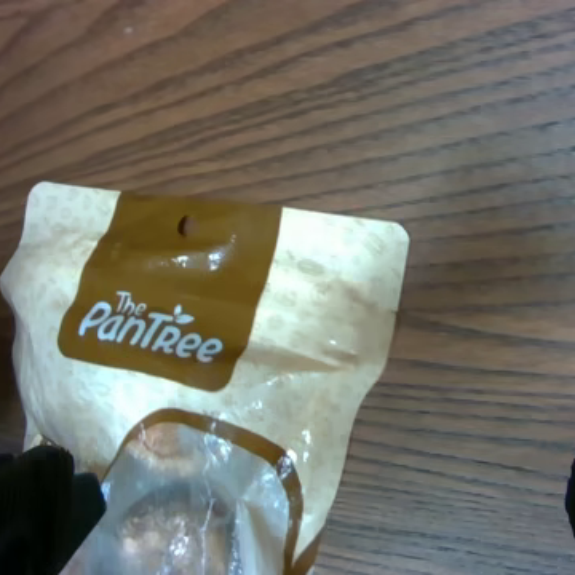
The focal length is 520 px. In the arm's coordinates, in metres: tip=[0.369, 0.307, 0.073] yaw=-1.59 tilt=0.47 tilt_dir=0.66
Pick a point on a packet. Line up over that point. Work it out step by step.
Packet: at (205, 309)
Going straight down, the gripper lands at: (395, 376)
Gap right in the picture ≈ -0.063 m
Gap up in the picture ≈ 0.021 m
Picture right, in the arm's axes = (cos(yaw), sin(yaw)) = (cos(-1.59), sin(-1.59)) = (-0.019, -1.000)
Picture up, in the arm's axes = (-sin(yaw), cos(yaw)) = (1.000, -0.019)
Move = gap right · picture right + gap up · picture up = -0.063 · (-0.019, -1.000) + 0.021 · (1.000, -0.019) = (0.022, 0.063) m
Goal = tip + move = (0.369, 0.307) + (0.022, 0.063) = (0.391, 0.370) m
Length of the move = √(0.022² + 0.063²) = 0.067 m
Lined up already (within 0.02 m)? 0.067 ≥ 0.02, so no
